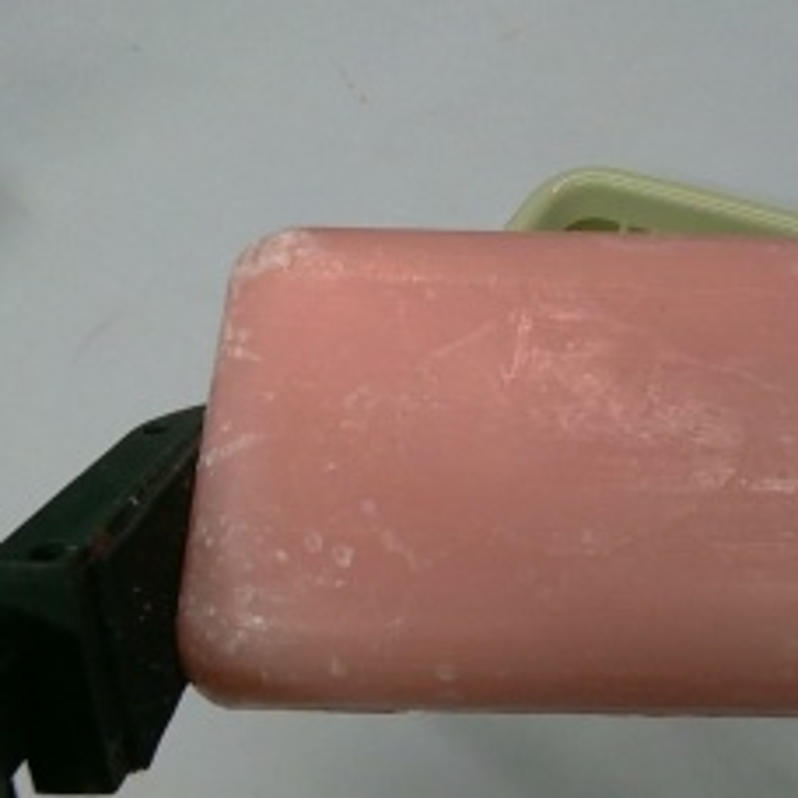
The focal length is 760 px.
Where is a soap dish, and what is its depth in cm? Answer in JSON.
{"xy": [589, 201], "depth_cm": 23.2}
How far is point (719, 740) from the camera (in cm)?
16.8
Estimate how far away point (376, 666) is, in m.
0.068
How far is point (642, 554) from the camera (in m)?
0.071
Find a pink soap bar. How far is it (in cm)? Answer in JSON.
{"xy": [568, 498], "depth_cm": 7.3}
